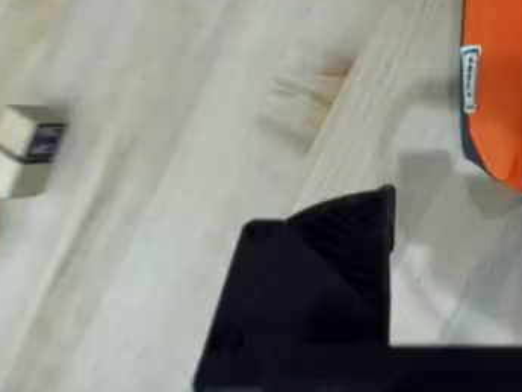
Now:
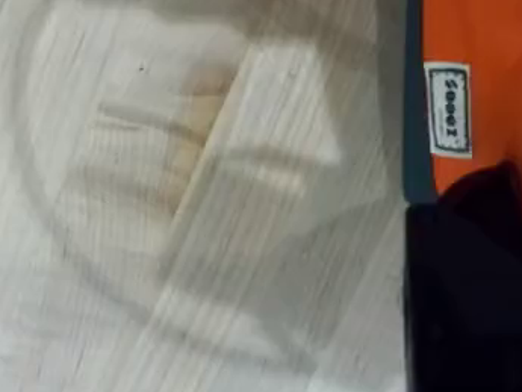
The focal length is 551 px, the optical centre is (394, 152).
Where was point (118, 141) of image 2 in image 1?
[283, 102]
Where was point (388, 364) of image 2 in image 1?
[441, 288]
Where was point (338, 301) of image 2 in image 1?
[407, 231]
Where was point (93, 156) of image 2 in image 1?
[268, 110]
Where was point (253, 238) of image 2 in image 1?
[354, 175]
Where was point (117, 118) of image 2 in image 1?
[284, 88]
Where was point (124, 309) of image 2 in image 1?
[274, 211]
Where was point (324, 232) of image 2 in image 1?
[401, 177]
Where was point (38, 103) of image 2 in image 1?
[245, 76]
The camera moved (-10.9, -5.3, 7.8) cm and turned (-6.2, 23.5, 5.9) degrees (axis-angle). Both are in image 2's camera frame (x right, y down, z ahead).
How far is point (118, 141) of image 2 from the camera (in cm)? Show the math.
In image 1: (283, 102)
Lens distortion: small
Corrected for the turn = (283, 102) rotated by (6.2, -23.5, -5.9) degrees = (-4, 52)
Shift in x = -4 - 118 = -122 px
Pixels from centre = -4 - 394 = -398 px
Depth = (focal length * move right - pixels from centre * move ahead) / shift = (551 * (-10.9) - (-398) * 7.8) / (-122) = (-6005.9 - (-3104.4)) / (-122) = -2901.5 / (-122) = 23.8 cm
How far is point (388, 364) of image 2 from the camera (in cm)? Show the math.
In image 1: (441, 288)
Lens distortion: small
Corrected for the turn = (441, 288) rotated by (6.2, -23.5, -5.9) degrees = (221, 237)
Shift in x = 221 - 388 = -167 px
Pixels from centre = 221 - 394 = -173 px
Depth = (focal length * move right - pixels from centre * move ahead) / shift = (551 * (-10.9) - (-173) * 7.8) / (-167) = (-6005.9 - (-1349.4)) / (-167) = -4656.5 / (-167) = 27.9 cm
